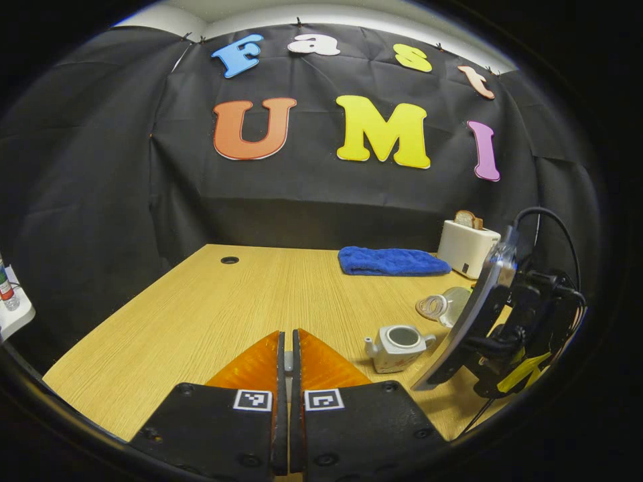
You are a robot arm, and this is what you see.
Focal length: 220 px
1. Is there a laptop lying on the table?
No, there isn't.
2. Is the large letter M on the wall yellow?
Yes, it is yellow.
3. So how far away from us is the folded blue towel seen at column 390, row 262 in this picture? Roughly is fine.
22 inches
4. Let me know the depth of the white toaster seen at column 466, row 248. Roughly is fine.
21 inches
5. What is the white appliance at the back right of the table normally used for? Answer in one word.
Toasting
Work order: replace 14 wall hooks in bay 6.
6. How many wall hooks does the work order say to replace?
The work order says to replace 14 wall hooks.
